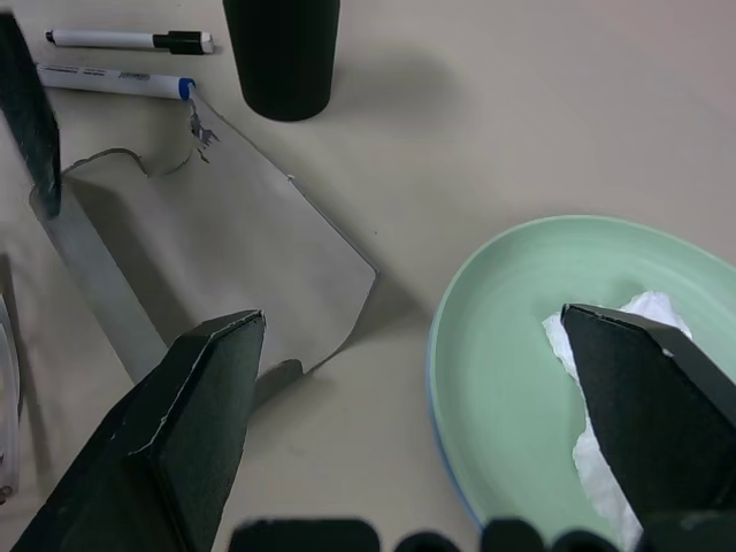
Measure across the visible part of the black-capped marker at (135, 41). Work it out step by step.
True span ≈ 11.0 cm
Opposite edges: (48, 40), (213, 43)
Apparent span = sqrt((213 - 48)^2 + (43 - 40)^2) = 165 px
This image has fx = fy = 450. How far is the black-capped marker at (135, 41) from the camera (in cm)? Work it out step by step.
Depth = focal length * true span / apparent span = 450 * 11.0 / 165 = 30.0 cm
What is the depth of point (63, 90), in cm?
27.8
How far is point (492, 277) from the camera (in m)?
0.221
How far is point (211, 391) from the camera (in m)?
0.074
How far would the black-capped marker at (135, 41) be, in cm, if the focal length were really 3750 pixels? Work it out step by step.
Depth = focal length * true span / apparent span = 3750 * 11.0 / 165 = 250.0 cm
